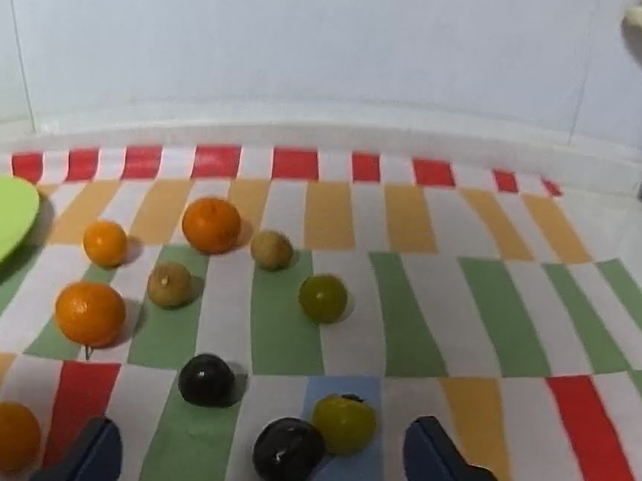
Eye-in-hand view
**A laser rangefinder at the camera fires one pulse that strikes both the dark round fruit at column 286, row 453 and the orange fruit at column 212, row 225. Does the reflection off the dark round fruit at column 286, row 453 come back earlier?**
Yes

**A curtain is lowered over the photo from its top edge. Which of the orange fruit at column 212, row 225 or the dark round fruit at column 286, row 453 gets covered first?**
The orange fruit

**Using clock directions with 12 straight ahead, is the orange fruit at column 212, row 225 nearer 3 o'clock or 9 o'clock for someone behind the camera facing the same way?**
9 o'clock

